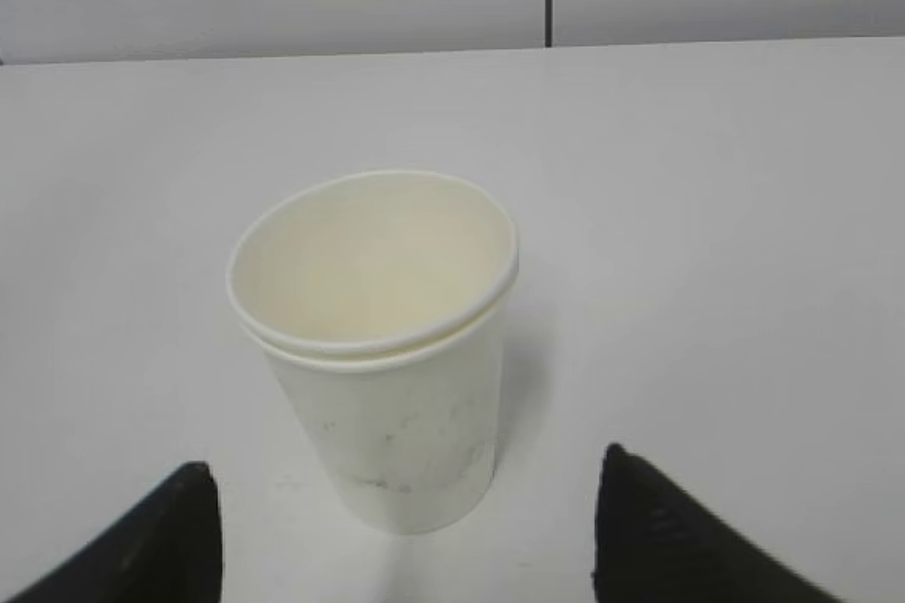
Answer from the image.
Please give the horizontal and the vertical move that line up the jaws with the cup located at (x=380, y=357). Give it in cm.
0.5 centimeters to the left, 0.3 centimeters up.
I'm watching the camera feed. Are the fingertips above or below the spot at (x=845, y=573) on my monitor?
Above.
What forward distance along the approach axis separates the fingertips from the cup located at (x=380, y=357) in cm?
4.8 centimeters.
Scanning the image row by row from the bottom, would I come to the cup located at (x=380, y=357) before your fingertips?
No.
